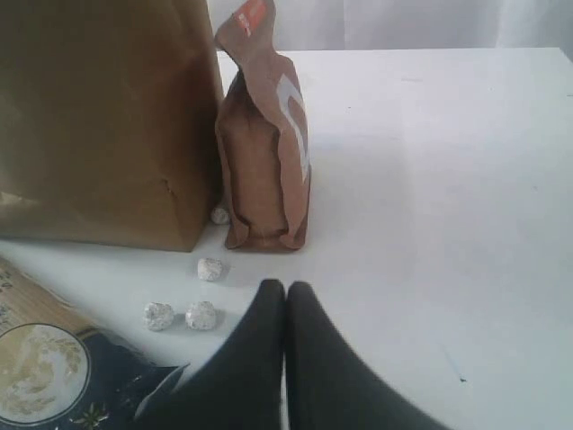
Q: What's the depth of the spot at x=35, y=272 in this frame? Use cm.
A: 38.4
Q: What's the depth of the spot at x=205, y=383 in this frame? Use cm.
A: 7.1
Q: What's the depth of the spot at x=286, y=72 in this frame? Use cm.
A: 33.5
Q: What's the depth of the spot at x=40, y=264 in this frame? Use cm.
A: 39.2
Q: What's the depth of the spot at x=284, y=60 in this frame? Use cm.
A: 34.3
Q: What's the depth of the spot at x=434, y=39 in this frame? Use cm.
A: 76.9
